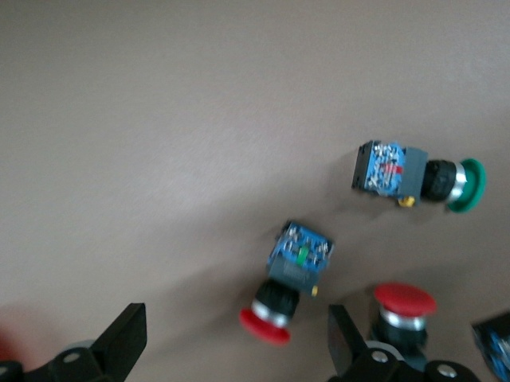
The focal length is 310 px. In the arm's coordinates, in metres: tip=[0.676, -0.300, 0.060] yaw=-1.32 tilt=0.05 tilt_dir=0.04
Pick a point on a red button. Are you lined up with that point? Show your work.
Red button: at (404, 300)
Where the gripper would land: (243, 273)
Error right in the picture ≈ 0.112 m
Error up in the picture ≈ -0.015 m
Picture right, in the arm's axes = (cos(yaw), sin(yaw)) = (cos(-1.32), sin(-1.32)) = (0.248, -0.969)
Picture up, in the arm's axes = (-sin(yaw), cos(yaw)) = (0.969, 0.248)
Move = error right * picture right + error up * picture up = 0.112 * (0.248, -0.969) + (-0.015) * (0.969, 0.248) = (0.013, -0.112) m
New position = tip + move = (0.676, -0.300) + (0.013, -0.112) = (0.689, -0.412) m
Distance to move = sqrt(0.013^2 + (-0.112)^2) = 0.113 m
Lined up (within 0.02 m)? 0.113 >= 0.02, so no
